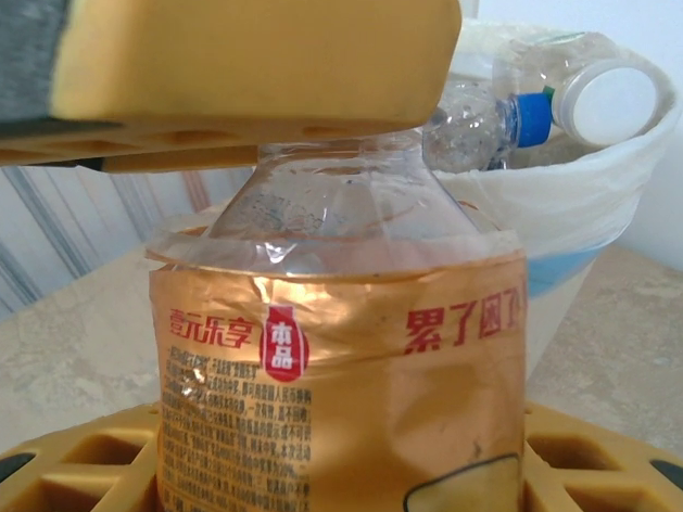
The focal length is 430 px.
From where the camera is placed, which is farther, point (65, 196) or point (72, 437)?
point (65, 196)

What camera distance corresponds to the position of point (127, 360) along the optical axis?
492 millimetres

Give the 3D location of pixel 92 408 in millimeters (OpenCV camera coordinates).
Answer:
(-264, 162, 448)

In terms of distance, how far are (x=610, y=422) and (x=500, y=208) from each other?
1.100 ft

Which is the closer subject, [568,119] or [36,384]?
[568,119]

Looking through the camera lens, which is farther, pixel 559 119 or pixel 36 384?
pixel 36 384

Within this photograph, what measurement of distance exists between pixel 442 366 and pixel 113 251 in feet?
2.475

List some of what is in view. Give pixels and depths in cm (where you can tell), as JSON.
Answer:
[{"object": "cream-white bin", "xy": [568, 214], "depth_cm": 19.3}, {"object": "clear plastic bottle", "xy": [340, 399]}]

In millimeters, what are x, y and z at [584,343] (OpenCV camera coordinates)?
(266, 96, 468)

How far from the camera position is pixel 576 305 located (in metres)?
0.508

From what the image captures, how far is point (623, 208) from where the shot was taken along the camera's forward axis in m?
0.215

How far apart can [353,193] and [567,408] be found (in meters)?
0.444

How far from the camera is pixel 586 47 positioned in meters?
0.260

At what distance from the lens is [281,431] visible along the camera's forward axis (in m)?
0.047

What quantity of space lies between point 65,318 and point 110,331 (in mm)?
74

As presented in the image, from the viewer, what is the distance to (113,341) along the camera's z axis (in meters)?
0.514

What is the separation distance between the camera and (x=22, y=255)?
1.976ft

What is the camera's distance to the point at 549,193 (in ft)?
0.606
